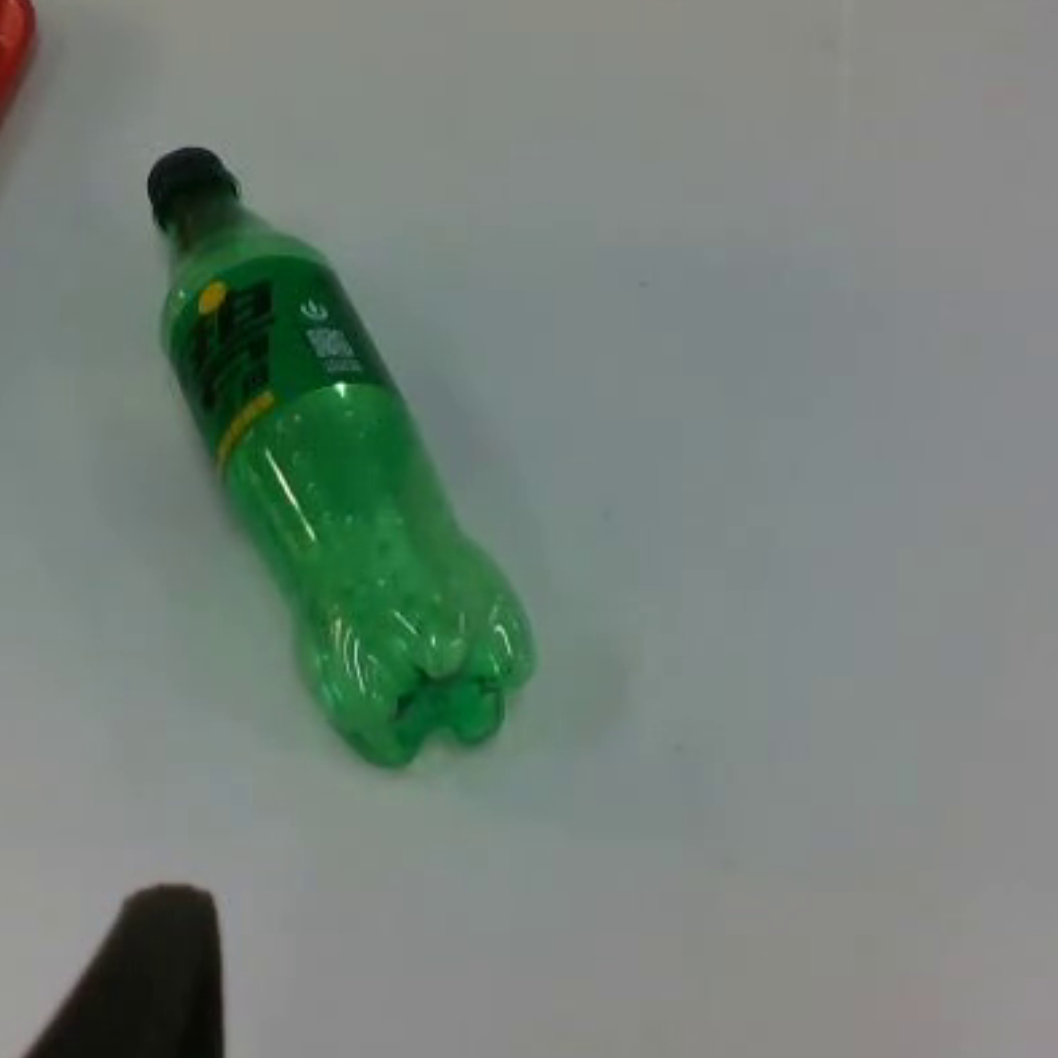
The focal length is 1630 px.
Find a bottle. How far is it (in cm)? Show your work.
Pixel: (412, 624)
Opposite edges: (233, 500), (403, 404)
Span in pixels = sqrt((403 - 233)^2 + (500 - 404)^2) = 195 px
Physical span: about 5.7 cm
Distance from the camera = focal length * physical span / span in pixels = 1630 * 5.7 / 195 = 47.6 cm
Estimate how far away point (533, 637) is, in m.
0.485
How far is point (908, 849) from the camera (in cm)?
43.8
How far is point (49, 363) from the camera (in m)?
0.561
